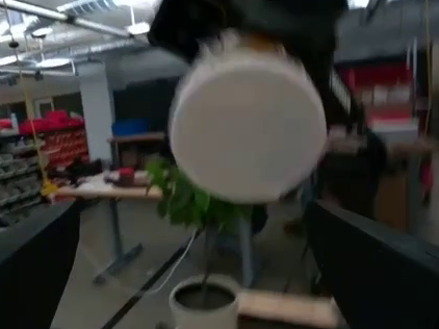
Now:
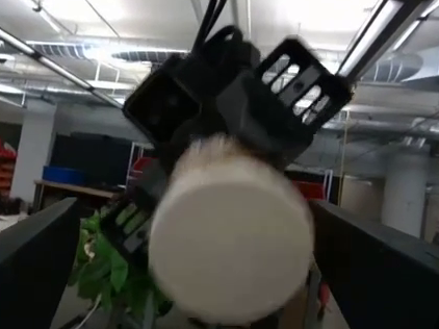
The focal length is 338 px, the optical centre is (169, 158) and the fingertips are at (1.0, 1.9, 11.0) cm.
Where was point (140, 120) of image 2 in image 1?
[170, 42]
